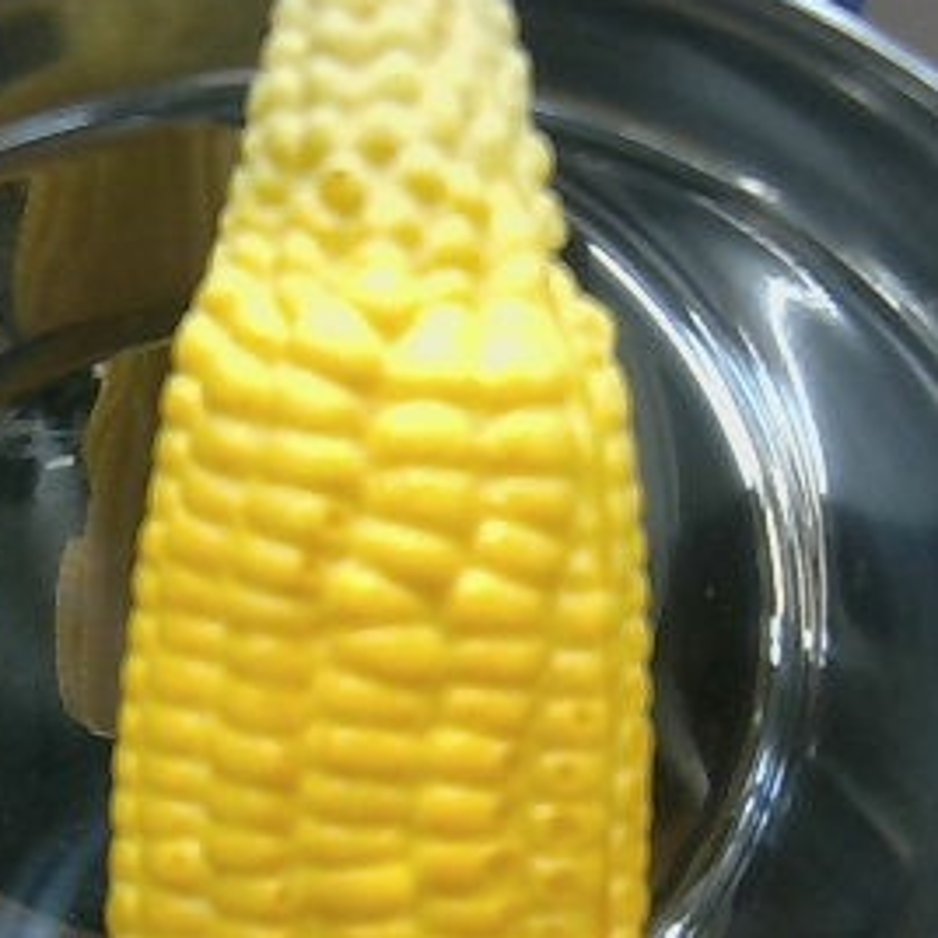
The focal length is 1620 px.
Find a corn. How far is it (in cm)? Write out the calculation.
Location: (379, 866)
Opposite edges: (130, 651), (645, 664)
Apparent size = √((645 - 130)² + (664 - 651)²) = 515 px
Actual size ≈ 4.3 cm
Distance from the camera = focal length × actual size / apparent size = 1620 × 4.3 / 515 = 13.5 cm
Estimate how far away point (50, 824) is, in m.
0.30
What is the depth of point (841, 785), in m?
0.26
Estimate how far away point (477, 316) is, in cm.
12.6
